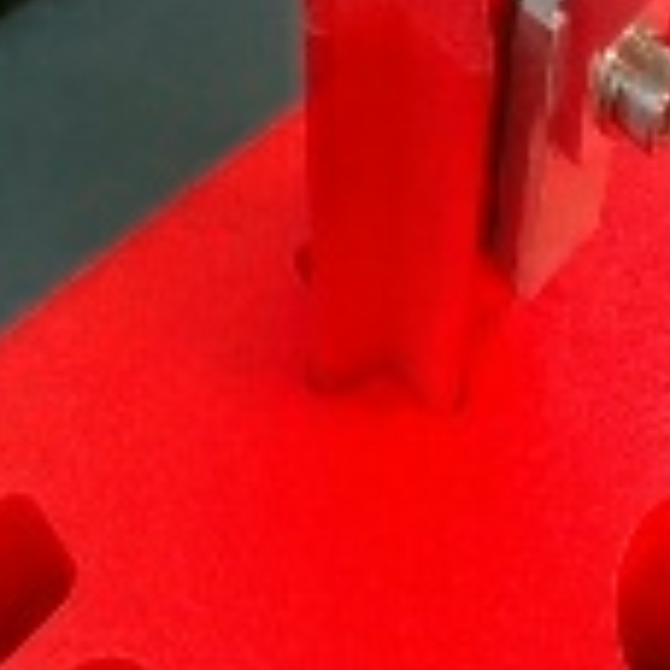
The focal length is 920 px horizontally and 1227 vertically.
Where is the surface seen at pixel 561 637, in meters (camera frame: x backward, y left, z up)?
(-0.127, -0.032, -0.032)

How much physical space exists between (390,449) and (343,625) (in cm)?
2.4

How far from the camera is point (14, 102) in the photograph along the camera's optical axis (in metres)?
0.27

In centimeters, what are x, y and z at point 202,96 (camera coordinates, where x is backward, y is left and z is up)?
(-27.0, 3.8, 5.1)

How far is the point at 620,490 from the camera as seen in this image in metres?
0.14

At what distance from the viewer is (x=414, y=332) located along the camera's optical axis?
142mm

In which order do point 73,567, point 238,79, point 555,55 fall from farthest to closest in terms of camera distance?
1. point 238,79
2. point 73,567
3. point 555,55

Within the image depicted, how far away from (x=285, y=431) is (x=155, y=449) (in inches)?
0.79

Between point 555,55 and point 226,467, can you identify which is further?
point 226,467

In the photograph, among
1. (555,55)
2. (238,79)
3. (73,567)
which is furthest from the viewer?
(238,79)

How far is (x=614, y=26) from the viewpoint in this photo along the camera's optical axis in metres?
0.11

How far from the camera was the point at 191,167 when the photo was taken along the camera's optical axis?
0.839 feet

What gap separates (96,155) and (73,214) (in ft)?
0.06

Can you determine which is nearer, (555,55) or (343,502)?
(555,55)

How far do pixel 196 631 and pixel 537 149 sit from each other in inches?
2.69

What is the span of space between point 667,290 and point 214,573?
3.34 inches

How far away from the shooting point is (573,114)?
0.12 m

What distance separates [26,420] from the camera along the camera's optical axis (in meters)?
0.15

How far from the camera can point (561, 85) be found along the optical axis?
11.8 centimetres

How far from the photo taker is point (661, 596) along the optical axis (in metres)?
0.15

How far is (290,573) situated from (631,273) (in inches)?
2.87

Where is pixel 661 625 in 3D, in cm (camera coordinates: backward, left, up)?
(-15.4, -5.6, -3.8)
